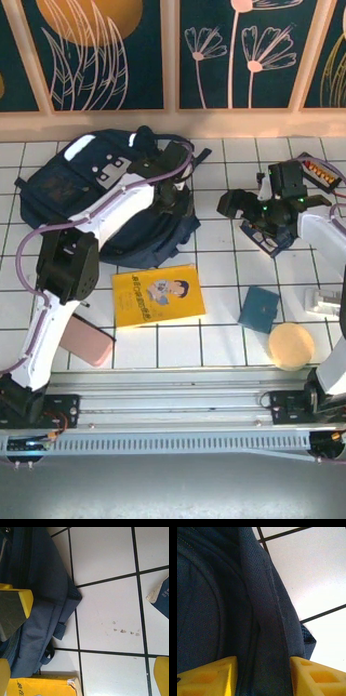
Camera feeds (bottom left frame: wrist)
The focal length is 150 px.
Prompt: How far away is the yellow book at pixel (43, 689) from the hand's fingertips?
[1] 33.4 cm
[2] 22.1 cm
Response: 2

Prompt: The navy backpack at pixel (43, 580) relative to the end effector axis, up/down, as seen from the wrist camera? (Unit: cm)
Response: 1.1 cm up.

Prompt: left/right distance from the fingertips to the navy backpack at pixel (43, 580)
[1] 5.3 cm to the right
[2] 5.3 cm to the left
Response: 2

